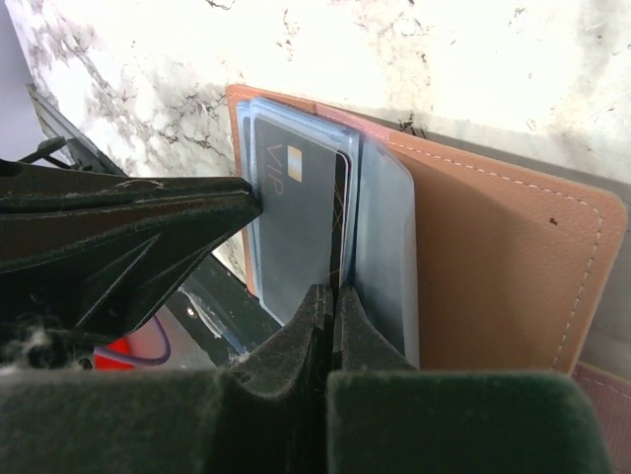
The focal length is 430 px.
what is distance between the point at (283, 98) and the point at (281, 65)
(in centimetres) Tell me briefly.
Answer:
About 1.1 cm apart.
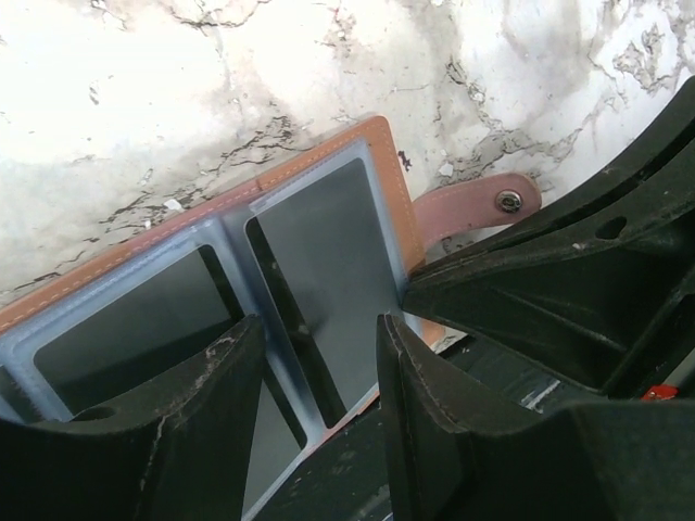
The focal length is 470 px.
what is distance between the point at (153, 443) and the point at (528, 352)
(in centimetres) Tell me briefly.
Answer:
About 14.8 cm apart.
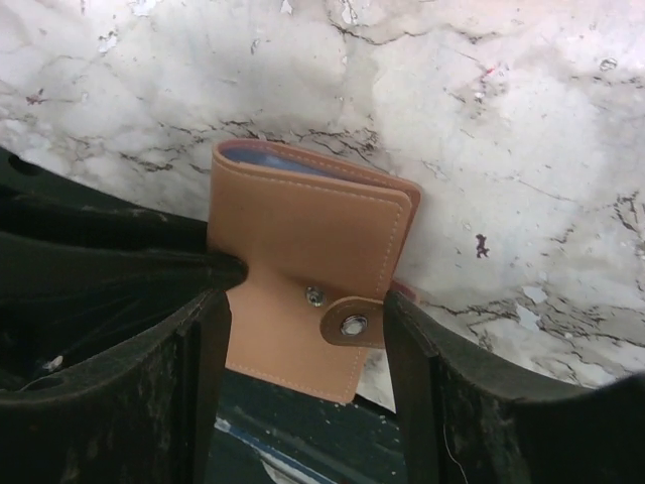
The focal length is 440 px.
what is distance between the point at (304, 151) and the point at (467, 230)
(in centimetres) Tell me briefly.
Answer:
About 6.7 cm apart.
